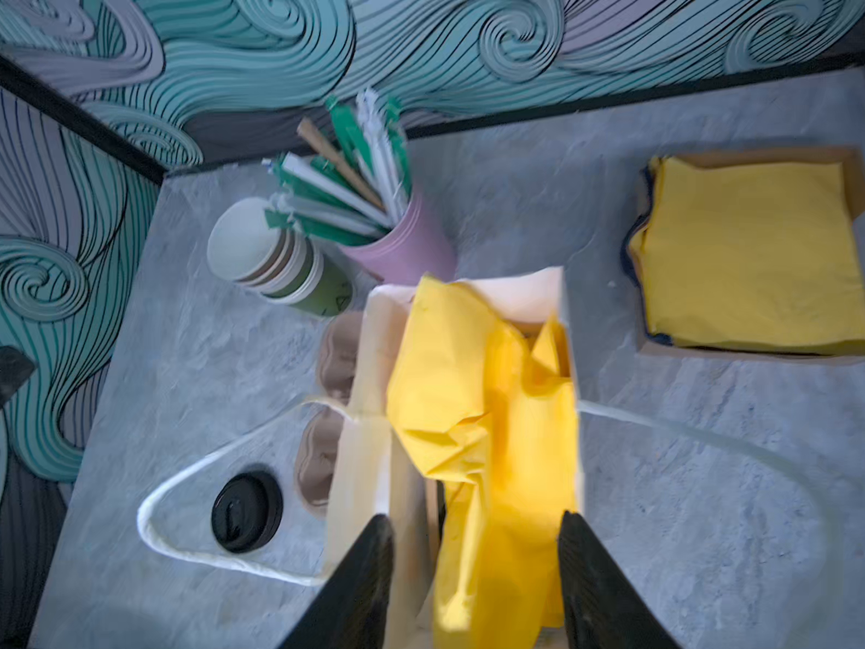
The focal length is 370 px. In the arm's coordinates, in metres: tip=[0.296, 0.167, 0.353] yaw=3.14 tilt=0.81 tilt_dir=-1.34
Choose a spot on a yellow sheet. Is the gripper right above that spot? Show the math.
Yellow sheet: at (479, 393)
Spot straight below the gripper: (524, 486)
Gap right in the image ≈ -0.025 m
Gap up in the image ≈ 0.051 m
Image right, in the arm's axes = (cos(yaw), sin(yaw)) = (cos(3.14), sin(3.14)) = (-1.000, 0.002)
Image up, in the arm's axes = (-sin(yaw), cos(yaw)) = (-0.002, -1.000)
Move = gap right × image right + gap up × image up = -0.025 × (-1.000, 0.002) + 0.051 × (-0.002, -1.000) = (0.025, -0.051) m
Target = tip + move = (0.296, 0.167) + (0.025, -0.051) = (0.321, 0.116) m
Distance to move = √(0.025² + (-0.051)²) = 0.057 m
Lined up (within 0.02 m)? 0.057 ≥ 0.02, so no
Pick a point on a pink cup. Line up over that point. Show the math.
Pink cup: at (413, 251)
Spot straight below the gripper: (524, 486)
Gap right in the image ≈ -0.120 m
Gap up in the image ≈ 0.214 m
Image right, in the arm's axes = (cos(yaw), sin(yaw)) = (cos(3.14), sin(3.14)) = (-1.000, 0.002)
Image up, in the arm's axes = (-sin(yaw), cos(yaw)) = (-0.002, -1.000)
Move = gap right × image right + gap up × image up = -0.120 × (-1.000, 0.002) + 0.214 × (-0.002, -1.000) = (0.120, -0.214) m
Target = tip + move = (0.296, 0.167) + (0.120, -0.214) = (0.416, -0.047) m
Distance to move = √(0.120² + (-0.214)²) = 0.245 m
Lined up before the move (within 0.02 m)? 0.245 ≥ 0.02, so no
